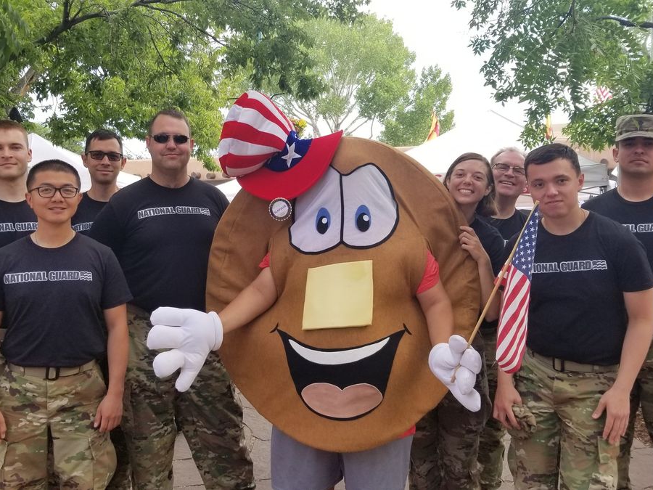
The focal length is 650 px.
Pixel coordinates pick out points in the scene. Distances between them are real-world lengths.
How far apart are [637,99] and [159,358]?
3064mm

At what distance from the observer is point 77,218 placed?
13.0 ft

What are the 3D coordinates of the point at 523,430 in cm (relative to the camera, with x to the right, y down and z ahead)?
(87, 82, 294)

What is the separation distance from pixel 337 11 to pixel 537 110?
441 cm

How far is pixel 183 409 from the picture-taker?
3481 mm

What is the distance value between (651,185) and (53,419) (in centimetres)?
317

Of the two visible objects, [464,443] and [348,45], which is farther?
[348,45]

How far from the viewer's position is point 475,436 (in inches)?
131

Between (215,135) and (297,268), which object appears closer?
(297,268)

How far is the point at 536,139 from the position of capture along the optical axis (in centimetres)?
399

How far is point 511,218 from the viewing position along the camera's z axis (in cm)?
401

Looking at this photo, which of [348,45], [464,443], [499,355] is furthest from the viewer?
[348,45]

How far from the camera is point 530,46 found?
3.44m

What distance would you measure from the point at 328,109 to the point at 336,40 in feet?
12.0

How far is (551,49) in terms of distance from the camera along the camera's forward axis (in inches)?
134

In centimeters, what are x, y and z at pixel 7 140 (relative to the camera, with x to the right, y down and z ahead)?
(-160, -53, 320)

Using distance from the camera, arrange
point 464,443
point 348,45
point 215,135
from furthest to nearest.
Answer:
point 348,45, point 215,135, point 464,443

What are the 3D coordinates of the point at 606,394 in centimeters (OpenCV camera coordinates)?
(118, 63, 281)

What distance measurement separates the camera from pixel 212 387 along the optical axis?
3.44 metres

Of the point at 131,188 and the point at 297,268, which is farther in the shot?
the point at 131,188

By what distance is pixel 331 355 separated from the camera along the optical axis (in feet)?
8.80

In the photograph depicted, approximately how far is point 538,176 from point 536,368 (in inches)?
33.9

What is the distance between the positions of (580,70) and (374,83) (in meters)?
32.8
